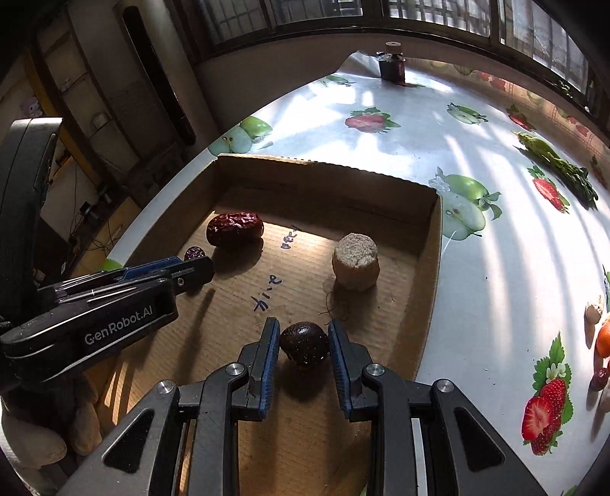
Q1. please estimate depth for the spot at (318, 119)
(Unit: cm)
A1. 28.4 cm

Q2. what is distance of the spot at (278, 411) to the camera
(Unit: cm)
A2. 11.4 cm

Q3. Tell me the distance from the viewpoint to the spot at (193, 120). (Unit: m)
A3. 1.348 m

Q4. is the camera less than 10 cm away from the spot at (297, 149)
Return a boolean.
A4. false

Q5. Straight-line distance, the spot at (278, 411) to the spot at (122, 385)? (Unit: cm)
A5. 13.8 cm

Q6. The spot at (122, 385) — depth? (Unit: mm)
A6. 132 mm

